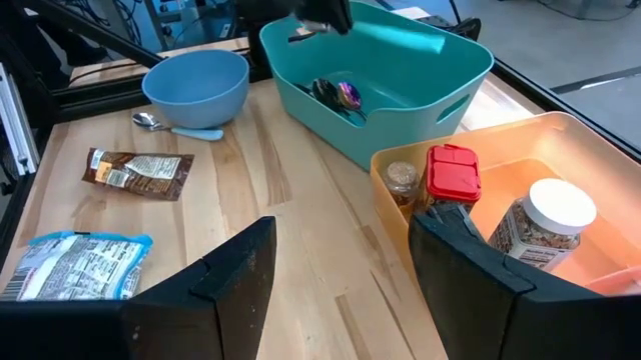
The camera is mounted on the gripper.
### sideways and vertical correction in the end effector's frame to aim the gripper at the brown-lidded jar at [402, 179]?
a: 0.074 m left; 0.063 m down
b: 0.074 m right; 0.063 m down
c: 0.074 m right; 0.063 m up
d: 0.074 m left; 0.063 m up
b

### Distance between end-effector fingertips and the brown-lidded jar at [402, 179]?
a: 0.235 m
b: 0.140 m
a

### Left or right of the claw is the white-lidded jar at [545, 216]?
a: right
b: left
a

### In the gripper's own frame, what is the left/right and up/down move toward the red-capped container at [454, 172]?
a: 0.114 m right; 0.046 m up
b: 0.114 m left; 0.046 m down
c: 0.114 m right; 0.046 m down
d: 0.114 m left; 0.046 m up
c

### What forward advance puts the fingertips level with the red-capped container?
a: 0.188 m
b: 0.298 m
a

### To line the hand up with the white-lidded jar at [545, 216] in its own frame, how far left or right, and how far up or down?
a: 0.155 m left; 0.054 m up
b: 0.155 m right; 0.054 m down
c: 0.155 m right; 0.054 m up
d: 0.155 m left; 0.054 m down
b

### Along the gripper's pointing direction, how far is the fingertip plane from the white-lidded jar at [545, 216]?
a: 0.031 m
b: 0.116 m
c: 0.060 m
b

